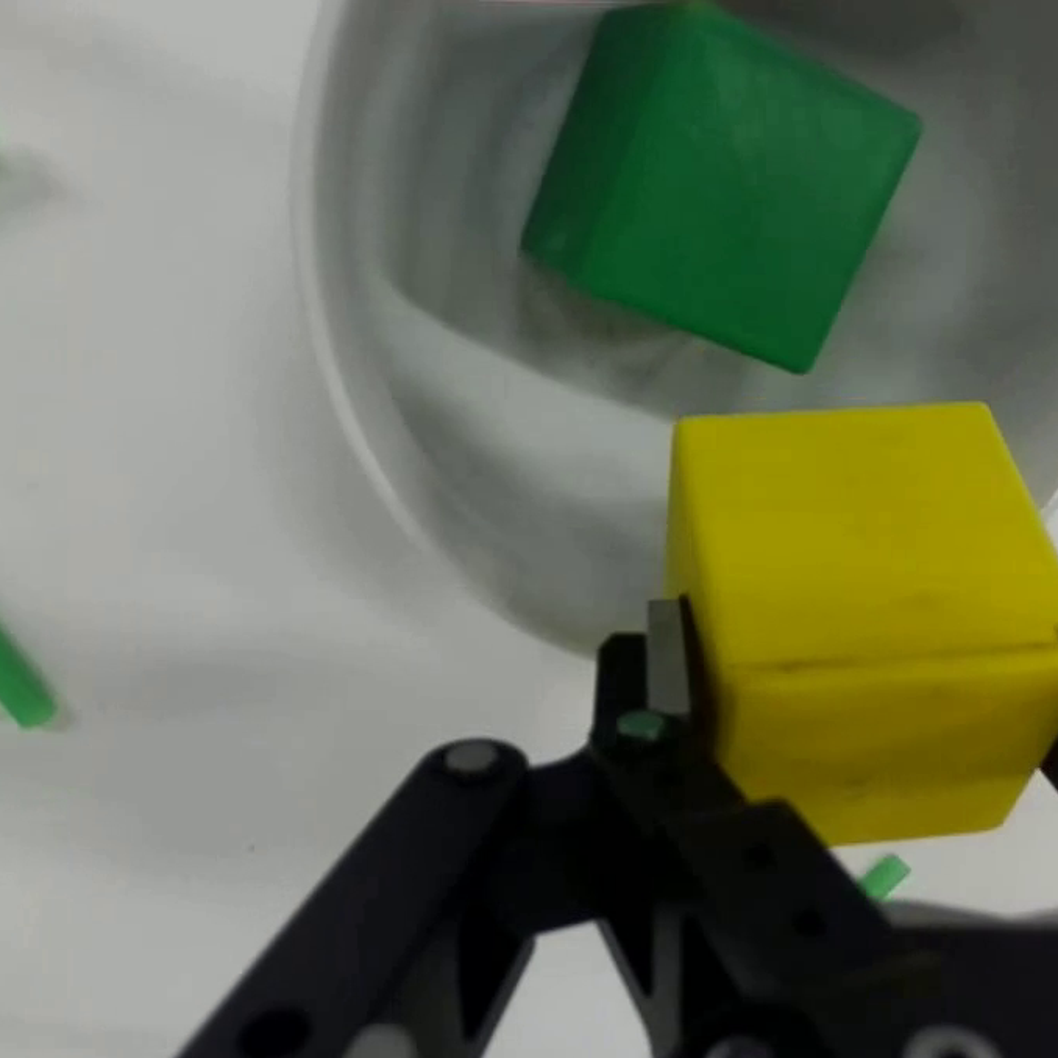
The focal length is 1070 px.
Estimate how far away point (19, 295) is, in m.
0.207
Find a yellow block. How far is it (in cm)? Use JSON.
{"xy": [885, 615], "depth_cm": 14.3}
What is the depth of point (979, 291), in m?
0.229
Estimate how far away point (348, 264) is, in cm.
16.9
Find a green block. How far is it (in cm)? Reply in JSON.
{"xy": [745, 188], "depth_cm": 18.4}
